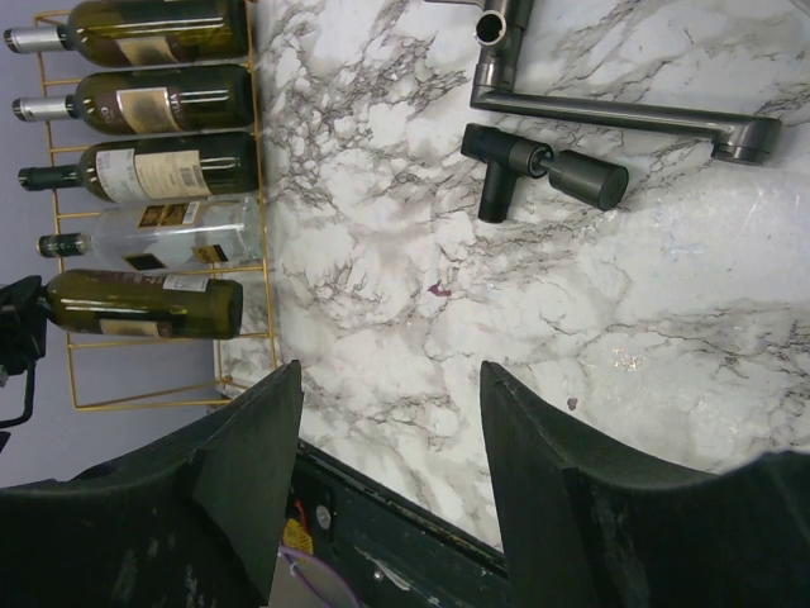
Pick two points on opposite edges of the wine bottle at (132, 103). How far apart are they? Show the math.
Actual span ≈ 7.1 cm
Edges: (130, 71), (134, 133)
Span in pixels = √((134 − 130)² + (133 − 71)²) = 62 px
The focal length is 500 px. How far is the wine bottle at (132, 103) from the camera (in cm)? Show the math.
Distance from the camera = focal length × actual span ÷ span in pixels = 500 × 7.1 ÷ 62 = 57.3 cm
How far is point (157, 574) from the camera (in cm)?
6.5
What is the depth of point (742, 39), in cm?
25.3
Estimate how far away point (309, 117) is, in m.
0.56
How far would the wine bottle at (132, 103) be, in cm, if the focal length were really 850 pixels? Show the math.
Distance from the camera = focal length × actual span ÷ span in pixels = 850 × 7.1 ÷ 62 = 97.3 cm
